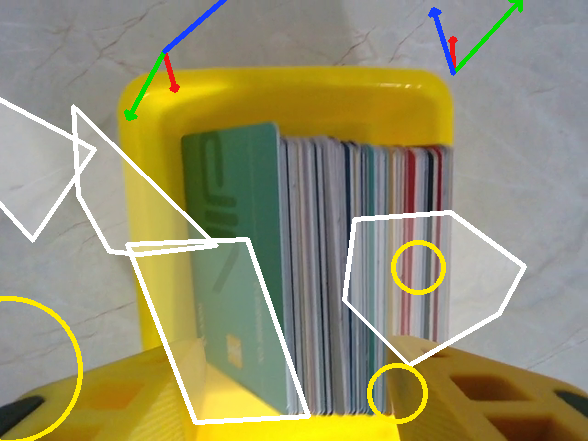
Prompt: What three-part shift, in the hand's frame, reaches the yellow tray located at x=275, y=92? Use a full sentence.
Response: In the end effector's own frame, reaching the yellow tray located at x=275, y=92 takes a move of 0.006 m left, 0.060 m up and 0.040 m forward.

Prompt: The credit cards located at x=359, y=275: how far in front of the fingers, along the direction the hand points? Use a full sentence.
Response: The credit cards located at x=359, y=275 lies ahead of the gripper tips, along the gripper axis, by 0.017 m.

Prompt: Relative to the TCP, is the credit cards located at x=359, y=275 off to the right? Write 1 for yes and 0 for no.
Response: 1

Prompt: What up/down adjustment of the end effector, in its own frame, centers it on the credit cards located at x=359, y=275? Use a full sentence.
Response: Measured in the wrist cam image, the credit cards located at x=359, y=275's vertical distance from the end effector's aim line is 0.014 m up.

